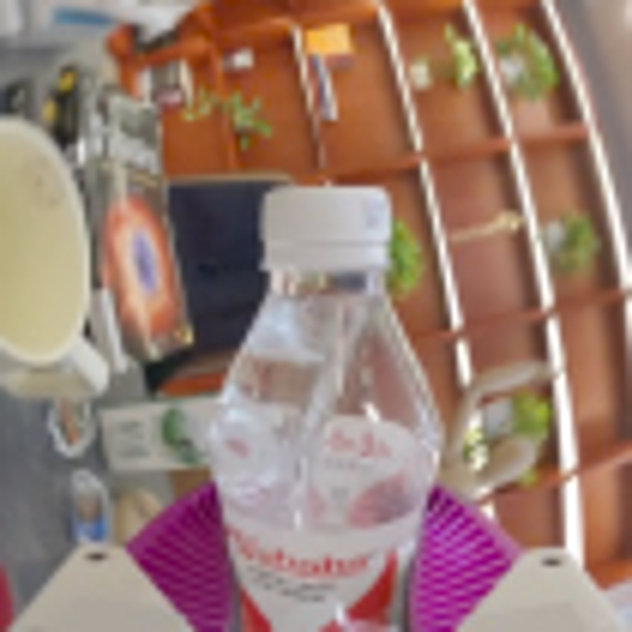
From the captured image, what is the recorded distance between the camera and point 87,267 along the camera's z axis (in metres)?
0.200

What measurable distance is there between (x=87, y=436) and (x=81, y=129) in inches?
8.83

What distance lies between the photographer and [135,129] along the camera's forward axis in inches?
16.96

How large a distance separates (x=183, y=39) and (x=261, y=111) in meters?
0.542

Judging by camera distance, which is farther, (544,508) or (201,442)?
(544,508)

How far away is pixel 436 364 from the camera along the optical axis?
7.664ft

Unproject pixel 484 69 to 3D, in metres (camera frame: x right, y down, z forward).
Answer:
(0.799, -1.147, 2.196)

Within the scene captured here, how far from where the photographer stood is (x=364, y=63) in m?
2.345

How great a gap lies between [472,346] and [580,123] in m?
1.195

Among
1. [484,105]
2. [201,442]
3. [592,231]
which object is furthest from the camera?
[484,105]

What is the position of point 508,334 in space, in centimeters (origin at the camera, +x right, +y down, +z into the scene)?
(88.2, 9.5, 231.1)

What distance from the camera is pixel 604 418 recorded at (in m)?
2.326

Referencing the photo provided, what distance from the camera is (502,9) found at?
7.349 feet

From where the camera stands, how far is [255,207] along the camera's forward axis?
0.976 meters

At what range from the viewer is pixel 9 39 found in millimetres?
284

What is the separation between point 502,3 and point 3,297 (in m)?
2.746

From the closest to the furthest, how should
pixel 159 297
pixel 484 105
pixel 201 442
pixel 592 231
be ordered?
pixel 201 442 < pixel 159 297 < pixel 592 231 < pixel 484 105

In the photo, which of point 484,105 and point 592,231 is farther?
point 484,105

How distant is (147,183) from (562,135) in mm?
2229

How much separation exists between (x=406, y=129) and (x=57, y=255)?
2379 mm

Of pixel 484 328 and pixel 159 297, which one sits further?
pixel 484 328

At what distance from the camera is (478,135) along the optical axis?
2301mm

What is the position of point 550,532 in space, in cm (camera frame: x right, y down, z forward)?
(117.3, 112.6, 231.8)
